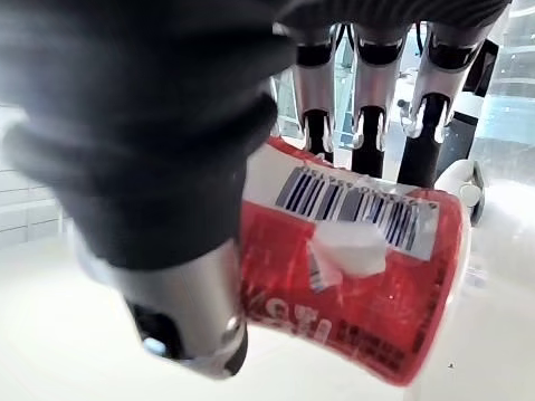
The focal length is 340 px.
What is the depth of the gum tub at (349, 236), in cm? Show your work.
True size ≈ 4.9 cm
Edges: (316, 343), (368, 178)
Size in pixels = sqrt((368 - 316)^2 + (343 - 178)^2) = 173 px
Depth = focal length * true size / size in pixels = 340 * 4.9 / 173 = 9.6 cm
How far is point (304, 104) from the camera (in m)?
0.15
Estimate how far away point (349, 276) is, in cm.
8.9
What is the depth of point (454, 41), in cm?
10.6
